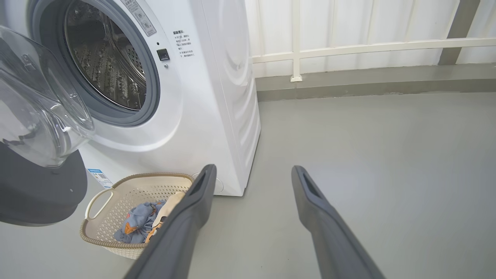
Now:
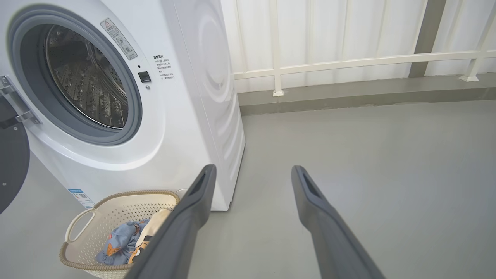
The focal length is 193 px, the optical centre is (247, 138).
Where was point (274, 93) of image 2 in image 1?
[292, 79]
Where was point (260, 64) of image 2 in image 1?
[279, 48]
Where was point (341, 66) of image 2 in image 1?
[365, 50]
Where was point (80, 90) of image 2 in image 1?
[98, 71]
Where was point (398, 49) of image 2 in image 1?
[429, 33]
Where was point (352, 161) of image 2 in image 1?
[374, 151]
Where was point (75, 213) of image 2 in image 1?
[95, 192]
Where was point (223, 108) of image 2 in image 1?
[240, 92]
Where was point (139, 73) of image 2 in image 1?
[158, 51]
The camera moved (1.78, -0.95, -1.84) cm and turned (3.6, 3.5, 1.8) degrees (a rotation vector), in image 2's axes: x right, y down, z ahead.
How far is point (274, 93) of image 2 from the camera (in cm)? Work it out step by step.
Same point in image 1: (292, 79)
Lens distortion: small
With the camera's turn undone = (292, 79) rotated by (-3.6, -3.5, -1.8) degrees = (277, 91)
Parallax in x = 277 - 274 = 3 px, too small to triangulate
Depth ≈ 126.7 cm
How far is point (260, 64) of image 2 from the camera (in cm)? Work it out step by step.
Same point in image 1: (279, 48)
Lens distortion: small
With the camera's turn undone = (279, 48) rotated by (-3.6, -3.5, -1.8) degrees = (264, 62)
Parallax in x = 264 - 260 = 4 px, too small to triangulate
Depth ≈ 123.5 cm
